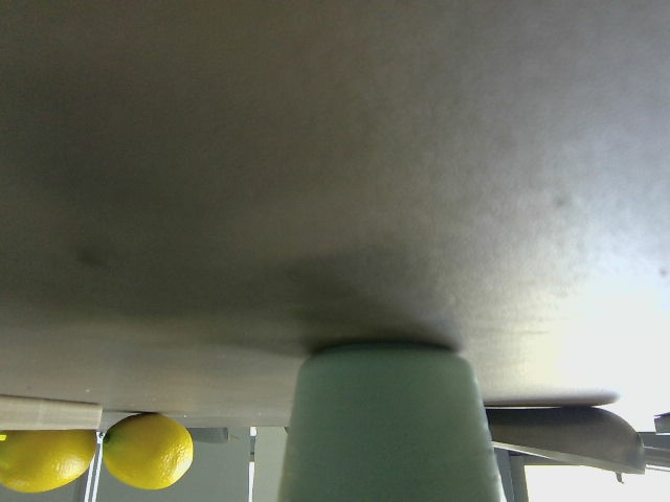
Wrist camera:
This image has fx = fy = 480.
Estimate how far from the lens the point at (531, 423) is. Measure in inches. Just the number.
15.0

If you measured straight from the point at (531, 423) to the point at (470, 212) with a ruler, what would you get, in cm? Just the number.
37.4

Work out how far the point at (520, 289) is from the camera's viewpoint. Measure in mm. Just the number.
92

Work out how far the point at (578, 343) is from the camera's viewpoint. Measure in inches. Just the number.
5.7

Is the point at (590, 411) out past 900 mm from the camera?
No

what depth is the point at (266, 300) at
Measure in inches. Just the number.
3.9

